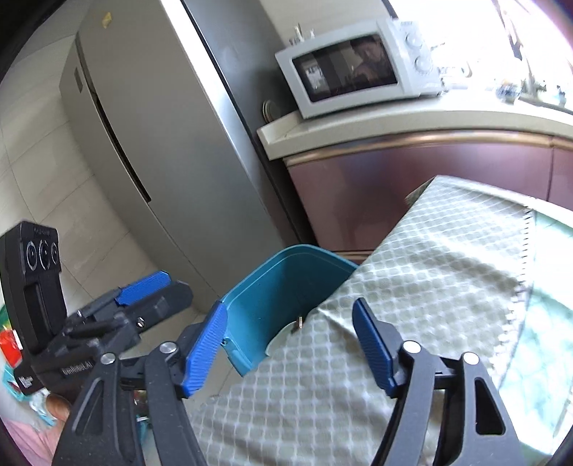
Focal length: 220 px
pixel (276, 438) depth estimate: 4.2 inches
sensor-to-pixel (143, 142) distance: 21.7 inches
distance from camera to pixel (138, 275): 42.8 inches
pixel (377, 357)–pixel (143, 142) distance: 30.0 inches
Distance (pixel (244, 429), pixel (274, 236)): 20.0 inches
